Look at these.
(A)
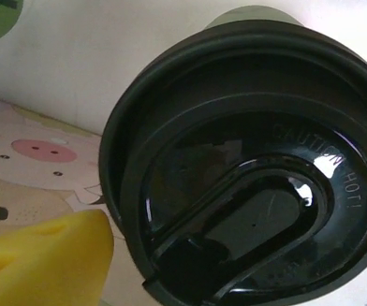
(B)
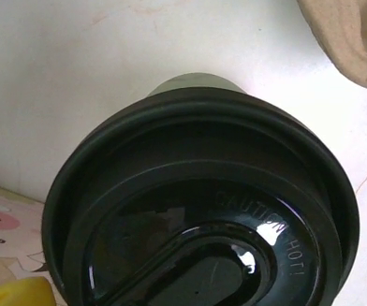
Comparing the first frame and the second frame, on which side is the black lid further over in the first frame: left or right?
Right.

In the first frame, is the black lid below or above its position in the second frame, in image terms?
Above.

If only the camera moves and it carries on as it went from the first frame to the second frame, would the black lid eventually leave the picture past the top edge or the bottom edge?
The bottom edge.

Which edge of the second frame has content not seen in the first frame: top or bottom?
Top.

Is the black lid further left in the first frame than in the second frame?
No.

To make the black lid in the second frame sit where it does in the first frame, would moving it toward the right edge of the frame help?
Yes.

